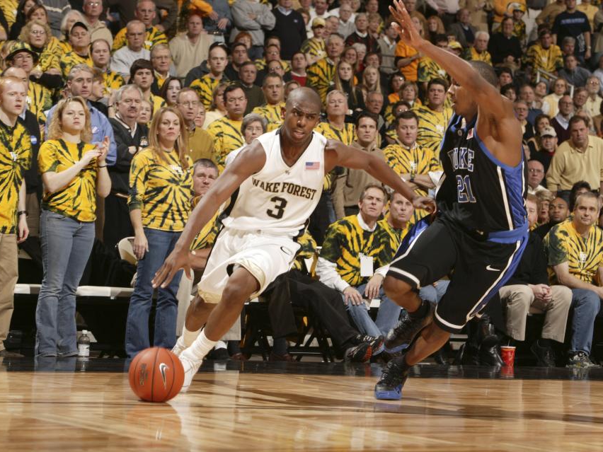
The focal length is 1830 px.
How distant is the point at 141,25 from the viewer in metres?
21.4

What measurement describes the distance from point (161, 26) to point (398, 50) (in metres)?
5.55

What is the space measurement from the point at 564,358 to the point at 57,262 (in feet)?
22.6

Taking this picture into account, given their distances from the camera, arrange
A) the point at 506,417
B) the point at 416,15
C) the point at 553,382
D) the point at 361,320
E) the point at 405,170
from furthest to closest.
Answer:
the point at 416,15
the point at 405,170
the point at 361,320
the point at 553,382
the point at 506,417

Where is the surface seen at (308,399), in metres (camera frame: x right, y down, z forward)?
(0.04, 0.97, 10.21)

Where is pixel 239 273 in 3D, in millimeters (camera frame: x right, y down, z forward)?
(-341, 261, 10085)

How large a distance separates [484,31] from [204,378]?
20661mm

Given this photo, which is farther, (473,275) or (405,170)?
(405,170)

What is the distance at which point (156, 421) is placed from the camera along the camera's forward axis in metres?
7.77

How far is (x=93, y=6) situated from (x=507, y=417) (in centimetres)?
1346

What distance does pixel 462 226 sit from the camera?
10362mm

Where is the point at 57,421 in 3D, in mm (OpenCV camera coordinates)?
(-1001, 802, 7525)

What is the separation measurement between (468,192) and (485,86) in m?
0.87

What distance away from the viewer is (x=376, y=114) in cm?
2081

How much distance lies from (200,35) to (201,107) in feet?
17.6

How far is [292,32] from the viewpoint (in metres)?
26.4

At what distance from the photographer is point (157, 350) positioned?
935cm

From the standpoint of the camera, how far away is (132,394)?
989 centimetres

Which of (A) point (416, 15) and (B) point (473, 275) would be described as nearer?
(B) point (473, 275)

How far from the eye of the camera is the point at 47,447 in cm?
621

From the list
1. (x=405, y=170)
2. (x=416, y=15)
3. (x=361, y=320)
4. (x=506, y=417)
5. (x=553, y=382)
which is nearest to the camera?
(x=506, y=417)

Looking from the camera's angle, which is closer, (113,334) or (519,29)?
(113,334)

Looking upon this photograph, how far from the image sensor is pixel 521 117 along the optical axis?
26257mm
